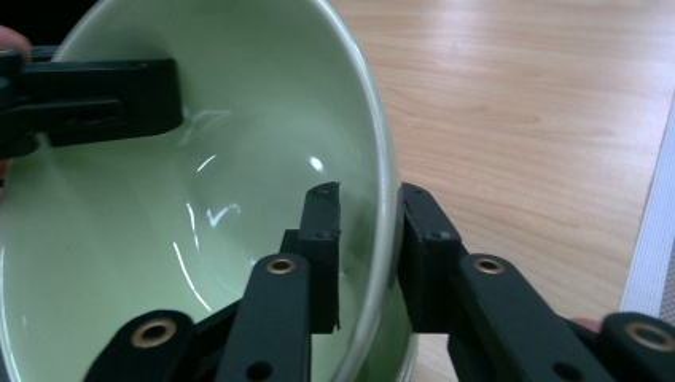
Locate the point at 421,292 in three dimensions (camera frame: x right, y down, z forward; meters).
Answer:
(0.018, 0.021, 0.072)

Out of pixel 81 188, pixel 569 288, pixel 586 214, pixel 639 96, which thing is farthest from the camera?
pixel 639 96

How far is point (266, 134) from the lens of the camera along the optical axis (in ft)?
0.490

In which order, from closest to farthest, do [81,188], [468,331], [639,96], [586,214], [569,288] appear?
1. [468,331]
2. [81,188]
3. [569,288]
4. [586,214]
5. [639,96]

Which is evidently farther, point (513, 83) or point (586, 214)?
point (513, 83)

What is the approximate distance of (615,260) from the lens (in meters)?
0.185

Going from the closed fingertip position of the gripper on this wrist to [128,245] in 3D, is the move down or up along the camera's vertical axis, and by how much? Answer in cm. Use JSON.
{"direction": "down", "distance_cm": 1.9}

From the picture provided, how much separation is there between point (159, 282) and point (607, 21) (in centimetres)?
45.4

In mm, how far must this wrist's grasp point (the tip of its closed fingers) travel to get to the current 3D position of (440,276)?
44

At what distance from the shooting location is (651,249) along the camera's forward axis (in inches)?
7.29

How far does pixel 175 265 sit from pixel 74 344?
4.7cm

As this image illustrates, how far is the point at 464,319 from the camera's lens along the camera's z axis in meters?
0.067

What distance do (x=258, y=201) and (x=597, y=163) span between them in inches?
8.81

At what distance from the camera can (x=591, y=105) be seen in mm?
269

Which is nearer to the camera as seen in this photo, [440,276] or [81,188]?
[440,276]

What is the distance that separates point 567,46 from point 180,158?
0.361 meters

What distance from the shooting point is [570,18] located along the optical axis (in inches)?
14.40

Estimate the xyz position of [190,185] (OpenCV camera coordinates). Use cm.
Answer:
(-7.1, -0.3, 16.8)

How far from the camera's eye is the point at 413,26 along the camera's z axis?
0.432 metres

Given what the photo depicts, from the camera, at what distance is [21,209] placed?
0.136 meters

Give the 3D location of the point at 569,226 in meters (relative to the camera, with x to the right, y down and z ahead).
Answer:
(0.138, 0.021, 0.204)

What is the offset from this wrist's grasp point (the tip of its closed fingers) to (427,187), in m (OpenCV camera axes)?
(0.056, -0.009, 0.136)

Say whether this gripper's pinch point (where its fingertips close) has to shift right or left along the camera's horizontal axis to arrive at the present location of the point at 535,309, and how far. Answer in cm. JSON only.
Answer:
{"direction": "right", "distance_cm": 2.4}

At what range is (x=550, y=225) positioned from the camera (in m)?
0.208

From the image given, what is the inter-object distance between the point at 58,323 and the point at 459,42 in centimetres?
40.9

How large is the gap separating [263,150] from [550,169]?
0.197 meters

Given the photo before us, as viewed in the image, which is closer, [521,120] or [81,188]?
[81,188]
